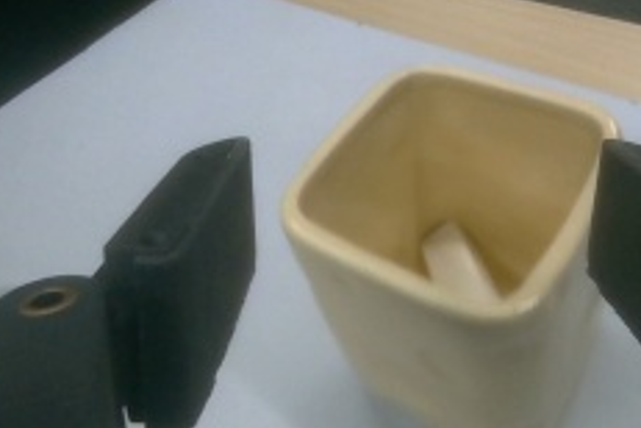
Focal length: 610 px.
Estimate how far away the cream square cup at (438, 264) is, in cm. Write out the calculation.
Physical size ≈ 12.0 cm
Edges: (403, 406), (485, 79)
Size in pixels = √((485 - 403)² + (406 - 79)²) = 337 px
Depth = focal length × physical size / size in pixels = 610 × 12.0 / 337 = 21.7 cm
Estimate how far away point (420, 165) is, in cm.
23.6
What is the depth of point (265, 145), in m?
0.368
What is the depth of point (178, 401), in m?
0.072
